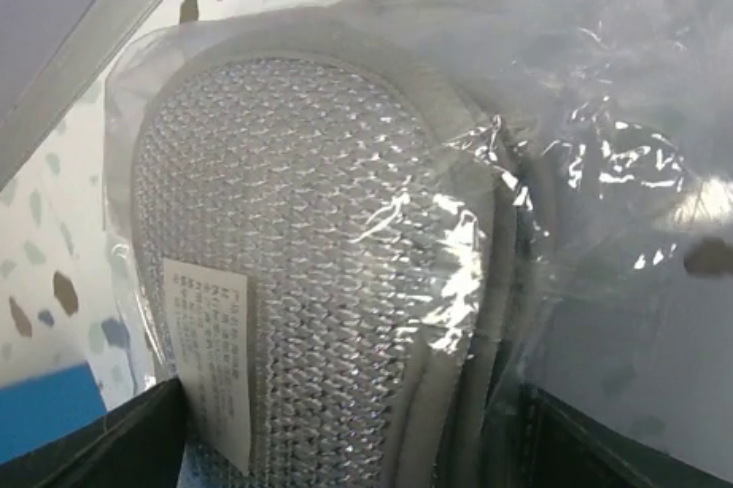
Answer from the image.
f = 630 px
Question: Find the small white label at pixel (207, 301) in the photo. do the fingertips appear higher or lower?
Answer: Lower

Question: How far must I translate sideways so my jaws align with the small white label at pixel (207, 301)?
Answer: Left 1.1 in

